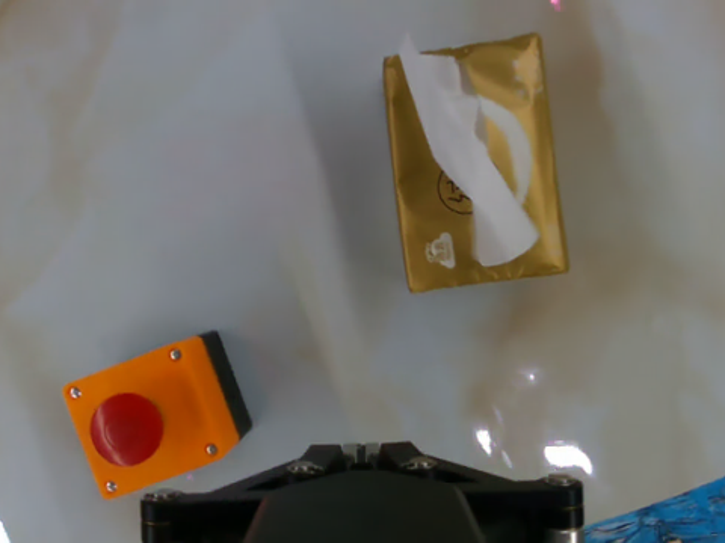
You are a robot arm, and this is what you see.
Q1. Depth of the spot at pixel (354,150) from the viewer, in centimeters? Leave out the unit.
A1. 43.7

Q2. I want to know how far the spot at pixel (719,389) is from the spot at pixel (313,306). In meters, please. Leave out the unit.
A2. 0.257

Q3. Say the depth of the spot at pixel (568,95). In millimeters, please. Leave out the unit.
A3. 420

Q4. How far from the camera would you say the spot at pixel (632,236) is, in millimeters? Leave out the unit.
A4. 419

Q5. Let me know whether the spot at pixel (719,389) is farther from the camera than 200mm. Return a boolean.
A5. true

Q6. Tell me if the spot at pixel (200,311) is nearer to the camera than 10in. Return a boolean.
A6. false

